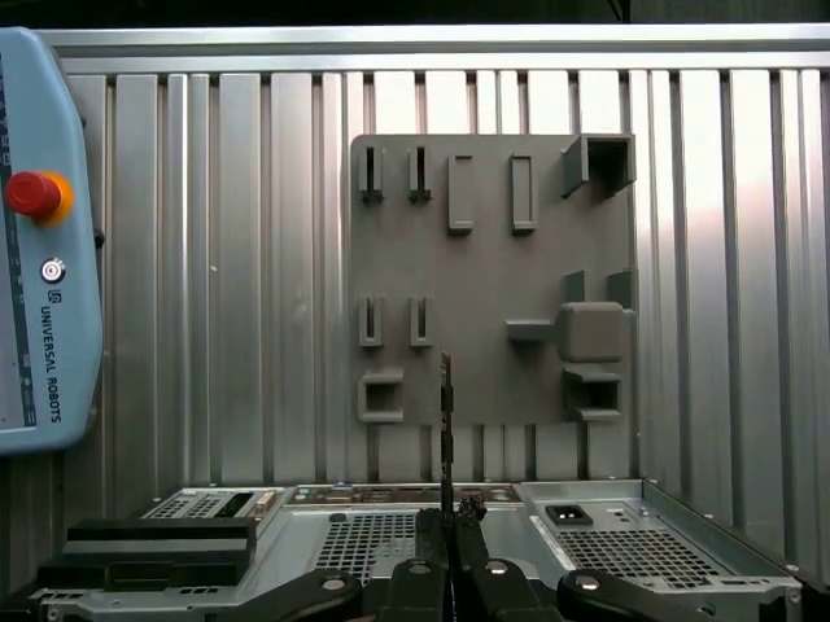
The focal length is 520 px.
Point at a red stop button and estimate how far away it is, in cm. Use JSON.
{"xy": [33, 195], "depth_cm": 32.6}
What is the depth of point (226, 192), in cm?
38.6
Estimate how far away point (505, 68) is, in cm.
39.2
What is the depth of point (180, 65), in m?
0.387
